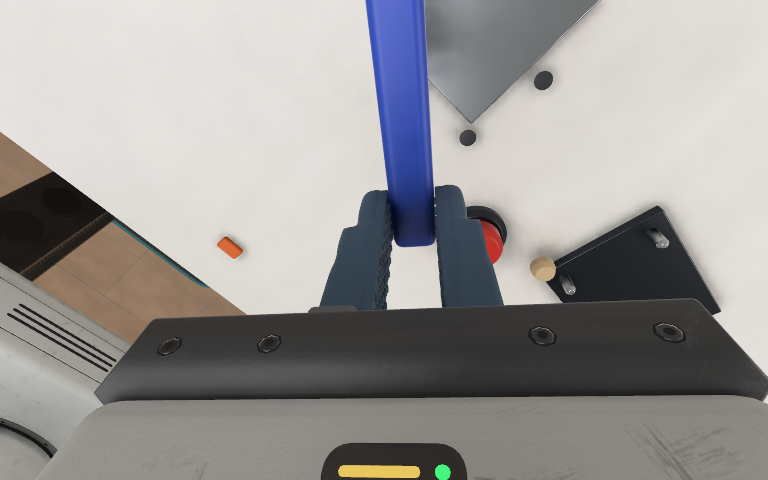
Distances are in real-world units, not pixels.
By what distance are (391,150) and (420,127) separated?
0.01 metres

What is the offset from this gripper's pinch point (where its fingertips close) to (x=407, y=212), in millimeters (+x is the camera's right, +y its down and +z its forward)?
(-3, 2, -9)

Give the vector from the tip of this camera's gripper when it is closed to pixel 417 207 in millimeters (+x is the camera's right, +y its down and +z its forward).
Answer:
(1, 0, -11)

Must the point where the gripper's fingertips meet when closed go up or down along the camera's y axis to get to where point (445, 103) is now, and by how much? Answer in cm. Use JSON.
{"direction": "up", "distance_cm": 11.7}

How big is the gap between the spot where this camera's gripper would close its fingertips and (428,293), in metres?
0.35

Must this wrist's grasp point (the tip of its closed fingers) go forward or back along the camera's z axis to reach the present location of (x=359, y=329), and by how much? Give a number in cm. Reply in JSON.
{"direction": "back", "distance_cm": 8.8}

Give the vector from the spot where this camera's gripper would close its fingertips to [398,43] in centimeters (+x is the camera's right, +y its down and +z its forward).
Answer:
(-0.8, -4.9, -4.2)

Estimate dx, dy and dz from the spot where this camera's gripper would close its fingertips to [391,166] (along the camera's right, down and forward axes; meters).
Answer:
(-0.009, -0.014, -0.019)

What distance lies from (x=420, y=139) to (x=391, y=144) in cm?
1.1

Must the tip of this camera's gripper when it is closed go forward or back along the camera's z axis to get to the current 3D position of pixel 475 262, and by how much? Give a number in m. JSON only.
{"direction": "back", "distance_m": 0.054}

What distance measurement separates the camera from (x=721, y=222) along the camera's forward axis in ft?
1.36

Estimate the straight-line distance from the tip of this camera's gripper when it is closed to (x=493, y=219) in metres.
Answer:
0.28

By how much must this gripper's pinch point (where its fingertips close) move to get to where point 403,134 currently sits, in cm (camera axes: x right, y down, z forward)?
(-0.5, -2.4, -2.6)

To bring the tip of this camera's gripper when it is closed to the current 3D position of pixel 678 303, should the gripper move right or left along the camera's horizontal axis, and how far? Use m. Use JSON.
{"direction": "right", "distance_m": 0.042}

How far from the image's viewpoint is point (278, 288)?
51.1cm

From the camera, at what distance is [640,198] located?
40.7 centimetres

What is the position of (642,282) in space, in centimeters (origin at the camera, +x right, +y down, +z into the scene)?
(30.1, 4.9, 45.0)

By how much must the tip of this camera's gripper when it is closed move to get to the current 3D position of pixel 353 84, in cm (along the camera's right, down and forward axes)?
(-4.1, -13.4, 20.3)

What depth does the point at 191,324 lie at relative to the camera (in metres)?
0.08

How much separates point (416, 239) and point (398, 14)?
81 mm
